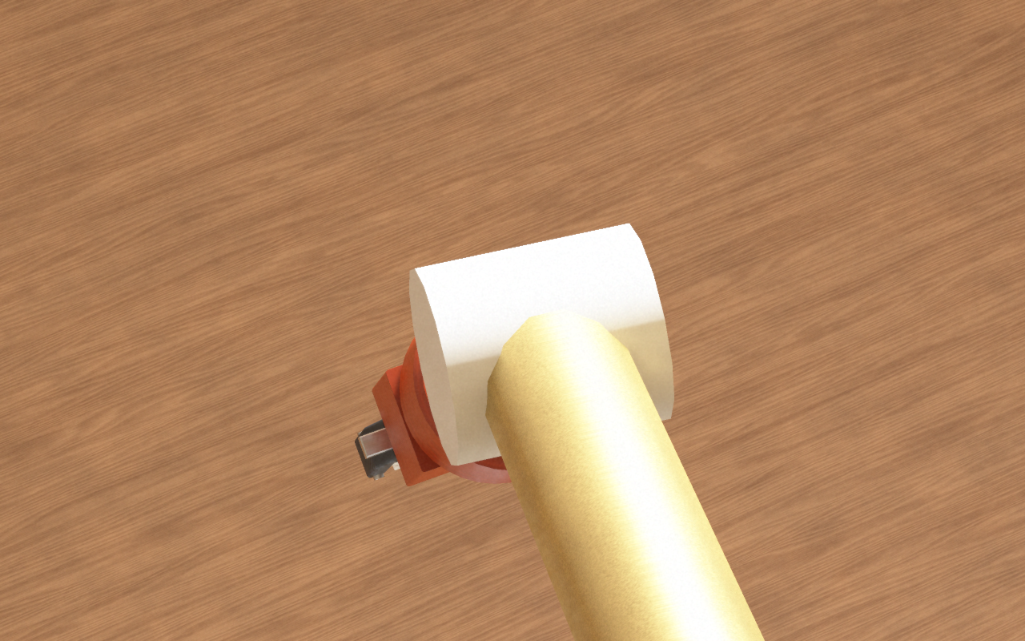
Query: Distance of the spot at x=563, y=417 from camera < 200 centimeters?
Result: Yes.
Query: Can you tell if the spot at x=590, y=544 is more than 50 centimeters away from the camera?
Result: Yes.
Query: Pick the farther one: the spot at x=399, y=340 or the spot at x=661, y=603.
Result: The spot at x=399, y=340.
